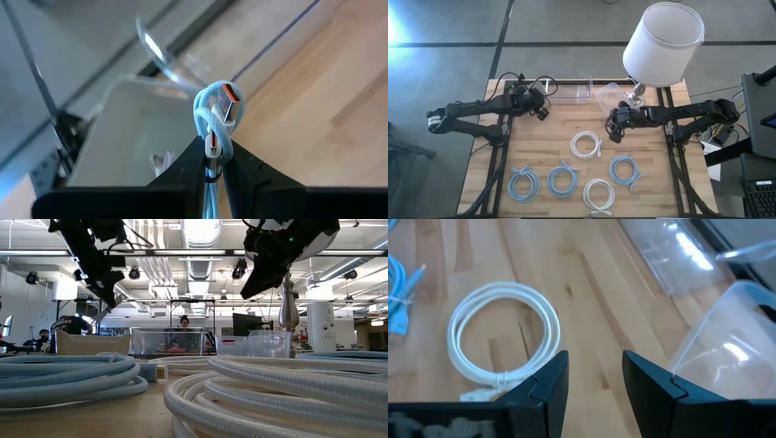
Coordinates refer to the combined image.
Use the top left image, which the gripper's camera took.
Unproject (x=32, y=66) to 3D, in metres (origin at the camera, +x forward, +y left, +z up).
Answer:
(1.881, 1.582, 0.431)

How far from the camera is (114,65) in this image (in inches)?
64.37

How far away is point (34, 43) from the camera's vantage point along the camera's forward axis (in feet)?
6.645

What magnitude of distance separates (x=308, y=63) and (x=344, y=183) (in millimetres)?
174

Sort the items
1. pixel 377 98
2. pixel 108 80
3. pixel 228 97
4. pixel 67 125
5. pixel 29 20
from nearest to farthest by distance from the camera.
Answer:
pixel 228 97 → pixel 377 98 → pixel 67 125 → pixel 108 80 → pixel 29 20

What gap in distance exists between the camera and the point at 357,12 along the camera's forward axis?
31.5cm

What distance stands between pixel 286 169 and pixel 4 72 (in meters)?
2.677

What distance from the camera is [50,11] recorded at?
7.250 ft

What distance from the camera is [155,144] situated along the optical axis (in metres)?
0.303

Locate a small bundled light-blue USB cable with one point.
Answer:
(212, 115)

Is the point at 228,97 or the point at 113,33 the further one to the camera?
the point at 113,33

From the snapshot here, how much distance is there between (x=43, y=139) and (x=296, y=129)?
70.09 inches

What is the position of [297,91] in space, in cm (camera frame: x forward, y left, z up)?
(28.8, -15.1, 3.0)

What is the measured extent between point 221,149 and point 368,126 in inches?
10.35

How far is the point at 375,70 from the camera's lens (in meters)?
0.272

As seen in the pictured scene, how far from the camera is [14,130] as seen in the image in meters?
1.604

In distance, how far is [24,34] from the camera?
2139mm

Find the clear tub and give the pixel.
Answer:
[130, 122]

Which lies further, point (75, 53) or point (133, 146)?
point (75, 53)
